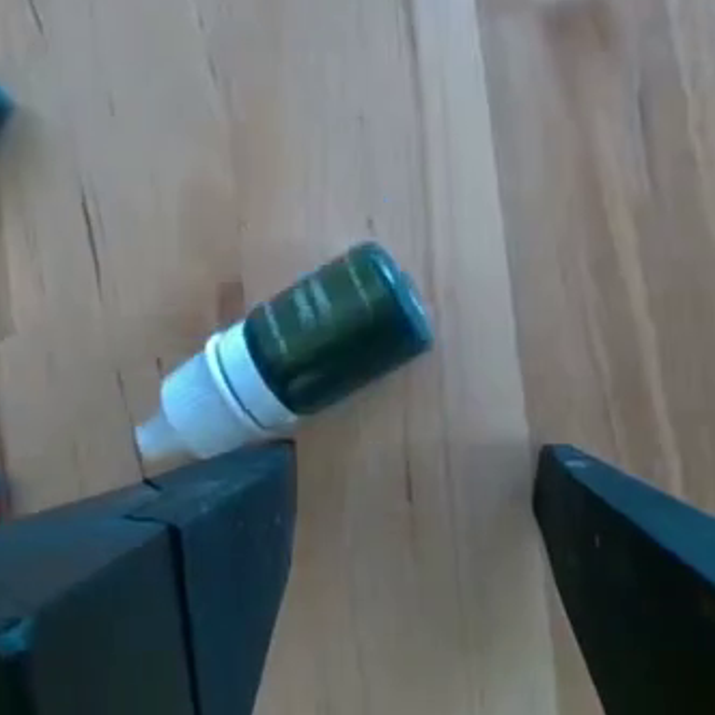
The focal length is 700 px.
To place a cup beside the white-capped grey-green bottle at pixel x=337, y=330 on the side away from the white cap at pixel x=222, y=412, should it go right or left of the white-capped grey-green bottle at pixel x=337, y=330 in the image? Right
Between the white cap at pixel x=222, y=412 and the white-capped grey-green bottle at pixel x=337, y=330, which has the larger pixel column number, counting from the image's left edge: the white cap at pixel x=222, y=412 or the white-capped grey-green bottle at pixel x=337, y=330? The white-capped grey-green bottle
